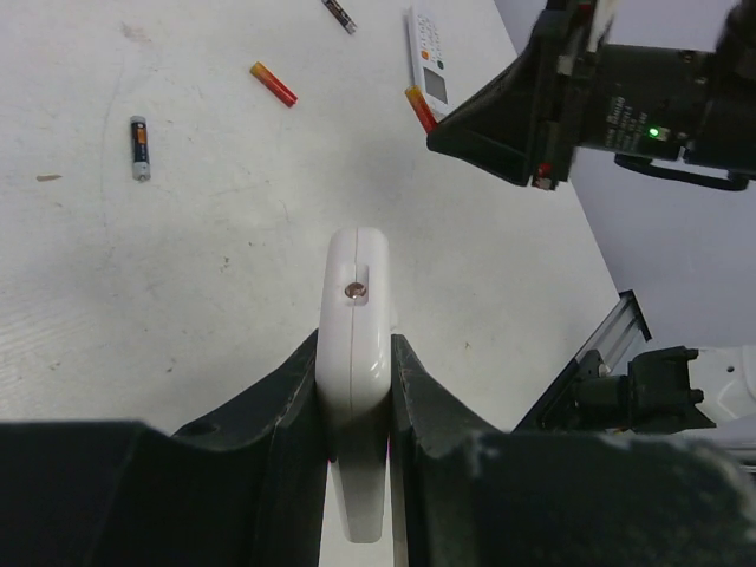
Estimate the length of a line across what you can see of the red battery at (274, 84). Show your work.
Actual size ≈ 4.4 cm
Opposite edges: (253, 65), (294, 103)
Size in pixels = √((294 − 253)² + (103 − 65)²) = 56 px
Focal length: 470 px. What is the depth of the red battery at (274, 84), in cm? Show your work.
Distance = focal length × actual size ÷ size in pixels = 470 × 4.4 ÷ 56 = 36.9 cm
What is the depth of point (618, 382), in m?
0.545
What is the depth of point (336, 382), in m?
0.101
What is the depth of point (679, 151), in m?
0.247
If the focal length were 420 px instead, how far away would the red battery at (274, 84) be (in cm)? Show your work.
Distance = focal length × actual size ÷ size in pixels = 420 × 4.4 ÷ 56 = 33.0 cm
